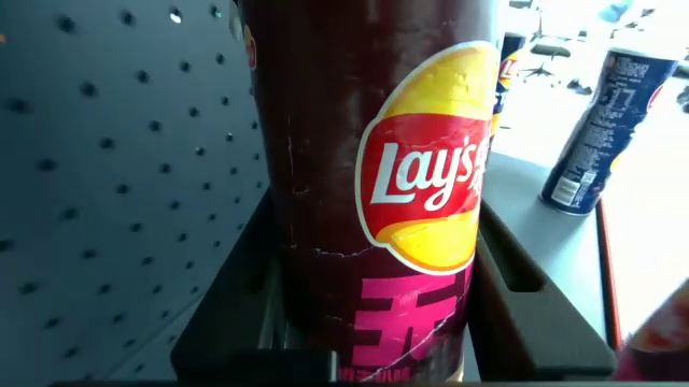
> How far away from the viewer does point (502, 327) sit (millimeters)? Roughly is fine.
74mm
> How far away from the viewer does point (310, 157) sit (millimeters)? Roughly is fine.
67mm
> How far away from the viewer does point (491, 295) sit (millimeters)? Roughly is fine.
79mm
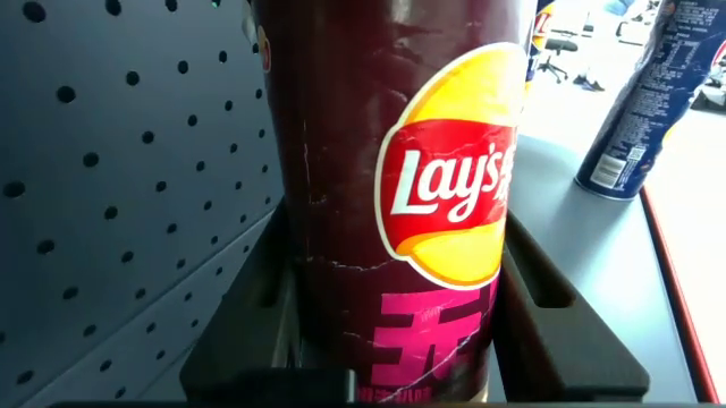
> How far away from the viewer does point (386, 96) sit (millimeters)? Roughly is fine.
61mm
> How far away from the viewer does point (165, 356) sit (millimeters)? Roughly is fine.
214mm
> How far away from the viewer does point (664, 317) sit (millimeters)? Roughly is fine.
264mm
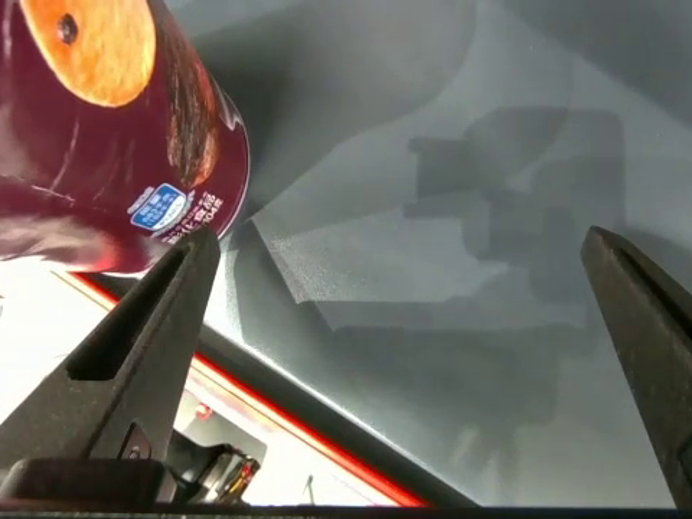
> How far away from the viewer does point (257, 179) sit (millimeters)? Roughly is fine.
141mm
> How far away from the viewer does point (691, 61) sit (millimeters)? Roughly is fine.
148mm
> How far away from the viewer does point (394, 265) sit (millimeters)? Roughly is fine.
140mm
